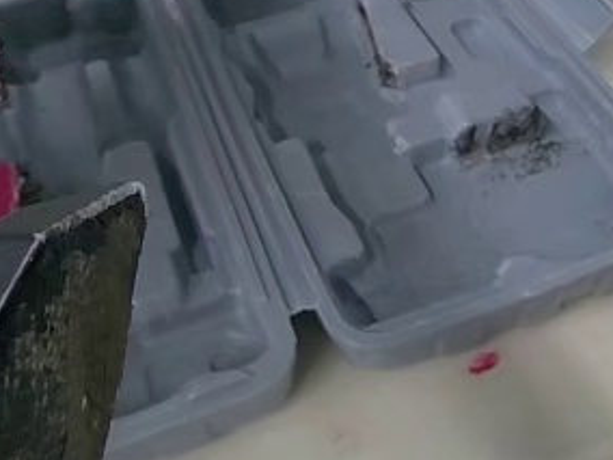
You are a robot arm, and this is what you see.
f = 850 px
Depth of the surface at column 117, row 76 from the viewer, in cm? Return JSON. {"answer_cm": 31.3}
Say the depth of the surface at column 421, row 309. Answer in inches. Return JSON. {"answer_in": 9.0}
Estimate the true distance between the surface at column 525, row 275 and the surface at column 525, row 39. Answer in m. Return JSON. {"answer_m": 0.108}
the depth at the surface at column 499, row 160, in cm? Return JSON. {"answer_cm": 27.9}
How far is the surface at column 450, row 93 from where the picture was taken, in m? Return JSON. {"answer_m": 0.285}
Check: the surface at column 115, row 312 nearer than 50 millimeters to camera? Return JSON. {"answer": false}
